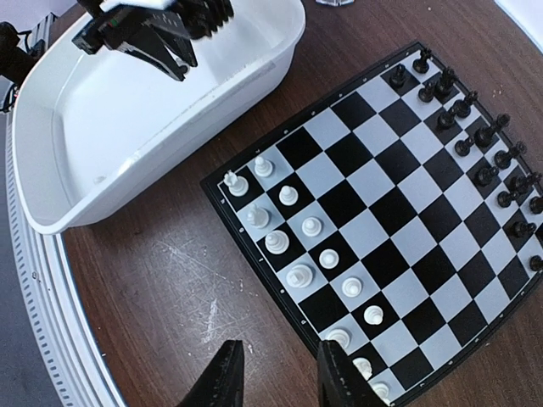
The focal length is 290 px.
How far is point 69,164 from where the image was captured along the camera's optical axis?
314 millimetres

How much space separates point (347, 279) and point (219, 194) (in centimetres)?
13.4

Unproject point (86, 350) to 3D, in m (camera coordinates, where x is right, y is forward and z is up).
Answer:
(-0.232, 0.266, -0.182)

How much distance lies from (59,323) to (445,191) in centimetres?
46.5

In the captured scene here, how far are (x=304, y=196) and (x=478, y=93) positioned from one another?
0.769 ft

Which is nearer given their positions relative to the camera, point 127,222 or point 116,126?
point 127,222

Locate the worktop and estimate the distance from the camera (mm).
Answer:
(161, 280), 268 mm

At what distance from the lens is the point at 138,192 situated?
0.27 meters

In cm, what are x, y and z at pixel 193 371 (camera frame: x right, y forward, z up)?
(-8.2, 24.5, -17.0)

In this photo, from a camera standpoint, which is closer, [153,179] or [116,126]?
[153,179]

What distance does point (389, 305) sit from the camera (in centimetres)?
21.6

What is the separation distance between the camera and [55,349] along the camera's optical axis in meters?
0.27

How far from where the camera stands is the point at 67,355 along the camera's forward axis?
26.7cm

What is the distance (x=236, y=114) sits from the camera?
0.26 m

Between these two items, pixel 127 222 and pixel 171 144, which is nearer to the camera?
pixel 171 144

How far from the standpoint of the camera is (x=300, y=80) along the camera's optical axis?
28.6 centimetres

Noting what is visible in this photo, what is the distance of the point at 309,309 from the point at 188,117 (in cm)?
18.0

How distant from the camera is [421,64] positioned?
0.797ft
